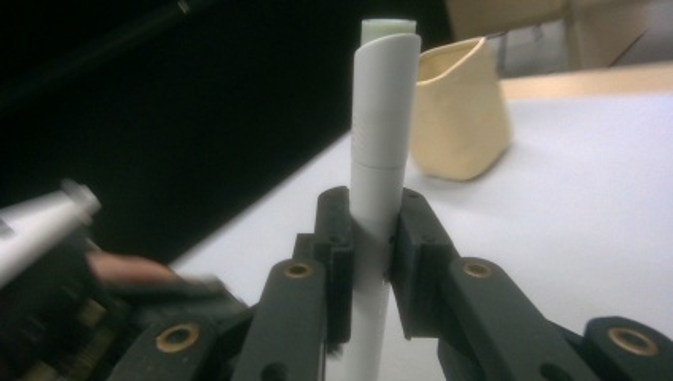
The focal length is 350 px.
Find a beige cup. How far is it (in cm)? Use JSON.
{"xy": [461, 137], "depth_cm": 30.5}
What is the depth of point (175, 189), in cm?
62.6
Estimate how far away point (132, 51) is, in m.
0.592
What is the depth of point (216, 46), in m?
0.660
